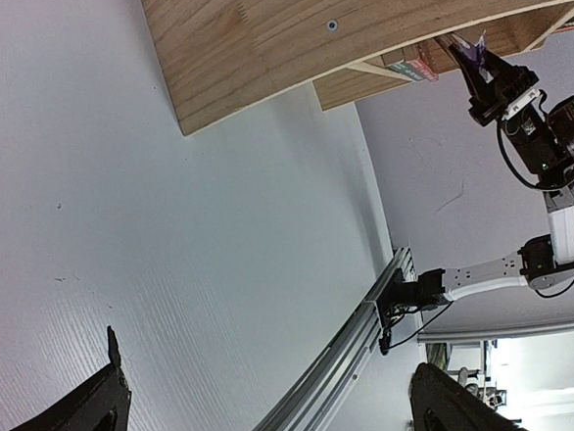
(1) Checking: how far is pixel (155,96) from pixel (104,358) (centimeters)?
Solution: 28 cm
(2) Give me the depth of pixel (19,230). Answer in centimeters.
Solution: 21 cm
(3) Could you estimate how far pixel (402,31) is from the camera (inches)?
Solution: 9 in
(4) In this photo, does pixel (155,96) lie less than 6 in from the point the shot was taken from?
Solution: no
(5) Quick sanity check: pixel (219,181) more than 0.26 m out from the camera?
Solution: yes
